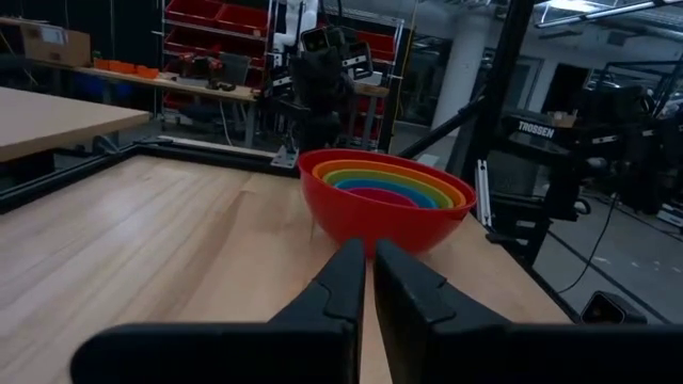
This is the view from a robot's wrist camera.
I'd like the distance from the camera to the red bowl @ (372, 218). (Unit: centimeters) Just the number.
40.6
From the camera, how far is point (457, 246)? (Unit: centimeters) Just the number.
57.4
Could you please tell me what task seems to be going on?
Nesting or unstacking colourful bowls
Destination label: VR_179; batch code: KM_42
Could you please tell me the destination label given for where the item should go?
VR_179
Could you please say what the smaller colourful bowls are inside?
The large red bowl
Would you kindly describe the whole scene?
A dark two-fingered gripper reaches over a light wooden tabletop towards a nested set of colourful bowls. Black robot arms and frame bars stand around the table. Behind them is a workshop-like room with workbenches, red bins on shelves and a pale column.
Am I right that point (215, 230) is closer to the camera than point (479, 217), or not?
Yes.
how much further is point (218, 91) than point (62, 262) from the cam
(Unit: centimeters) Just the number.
224.0
